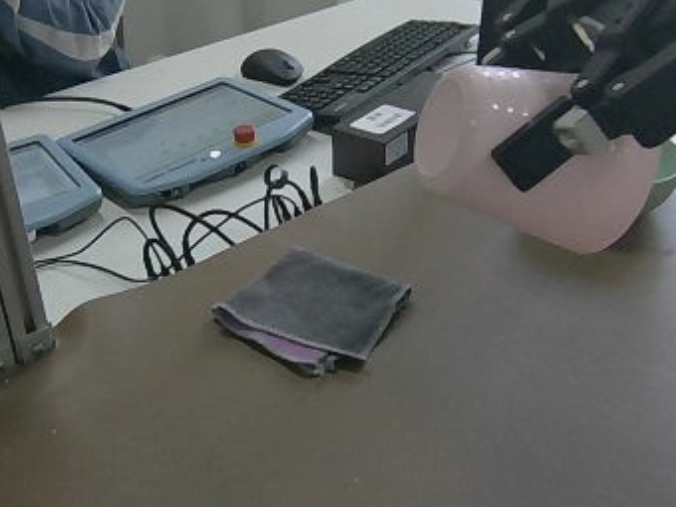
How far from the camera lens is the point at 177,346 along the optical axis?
2.426 feet

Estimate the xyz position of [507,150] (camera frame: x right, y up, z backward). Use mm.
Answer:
(72, 44, -397)

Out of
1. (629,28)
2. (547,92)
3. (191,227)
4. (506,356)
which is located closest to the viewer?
(629,28)

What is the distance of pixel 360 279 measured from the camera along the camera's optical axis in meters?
0.798

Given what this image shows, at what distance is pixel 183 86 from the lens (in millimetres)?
1433

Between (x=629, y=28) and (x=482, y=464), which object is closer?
(x=629, y=28)

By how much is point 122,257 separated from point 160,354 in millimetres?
326

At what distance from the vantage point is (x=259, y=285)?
0.793 meters

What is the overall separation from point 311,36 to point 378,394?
42.09 inches

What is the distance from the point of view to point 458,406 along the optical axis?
0.681m

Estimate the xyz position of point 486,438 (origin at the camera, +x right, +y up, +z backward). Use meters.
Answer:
(0.103, -0.129, -0.653)

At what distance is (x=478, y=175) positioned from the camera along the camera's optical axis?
0.413m

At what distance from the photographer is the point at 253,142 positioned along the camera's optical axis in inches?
47.53

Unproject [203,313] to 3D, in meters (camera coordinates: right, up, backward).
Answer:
(-0.113, -0.050, -0.775)

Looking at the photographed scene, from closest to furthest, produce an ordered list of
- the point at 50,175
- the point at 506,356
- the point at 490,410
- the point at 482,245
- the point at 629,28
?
the point at 629,28 → the point at 490,410 → the point at 506,356 → the point at 482,245 → the point at 50,175

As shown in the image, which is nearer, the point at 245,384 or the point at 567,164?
the point at 567,164

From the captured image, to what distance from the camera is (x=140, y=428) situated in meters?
0.662

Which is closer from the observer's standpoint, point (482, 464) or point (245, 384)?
point (482, 464)

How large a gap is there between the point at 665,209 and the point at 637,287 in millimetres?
146

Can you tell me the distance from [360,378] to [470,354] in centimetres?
9.0

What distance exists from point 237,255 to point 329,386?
200 millimetres

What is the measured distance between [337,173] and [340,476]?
0.632 meters

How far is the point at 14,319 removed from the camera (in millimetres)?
695
